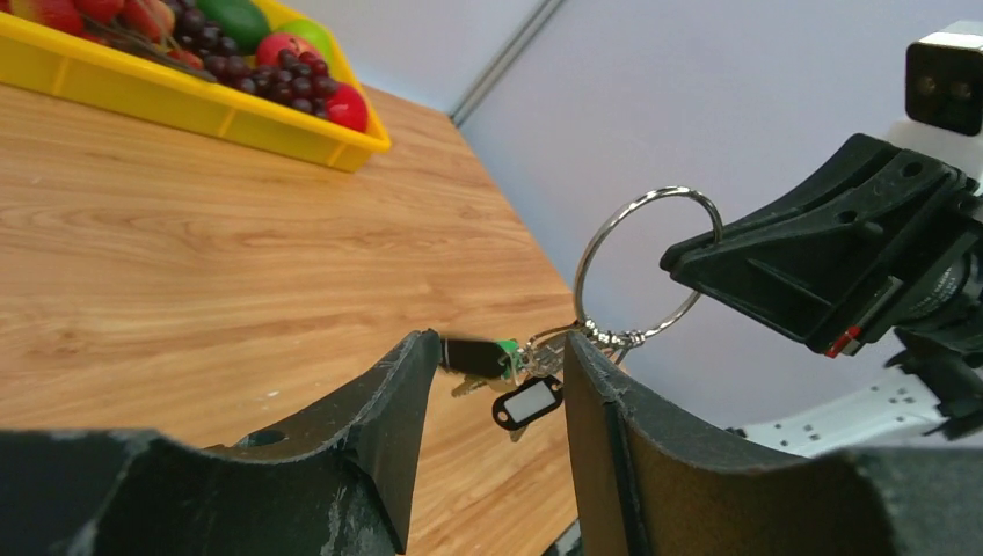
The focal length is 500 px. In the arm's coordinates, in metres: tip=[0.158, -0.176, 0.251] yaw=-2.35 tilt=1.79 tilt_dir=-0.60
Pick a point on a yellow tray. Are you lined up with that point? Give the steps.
Yellow tray: at (56, 64)
Going straight down, the gripper lands: below the picture
Error right in the picture ≈ -0.263 m
Error up in the picture ≈ 0.286 m
Picture right, in the arm's axes = (cos(yaw), sin(yaw)) = (cos(-2.35), sin(-2.35)) = (-0.703, -0.711)
Picture up, in the arm's axes = (-sin(yaw), cos(yaw)) = (0.711, -0.703)
Move = error right * picture right + error up * picture up = -0.263 * (-0.703, -0.711) + 0.286 * (0.711, -0.703) = (0.388, -0.014) m
Goal = tip + move = (0.158, -0.176) + (0.388, -0.014) = (0.546, -0.190) m
Distance to move = sqrt(0.388^2 + (-0.014)^2) = 0.388 m
Lined up (within 0.02 m)? 0.388 >= 0.02, so no
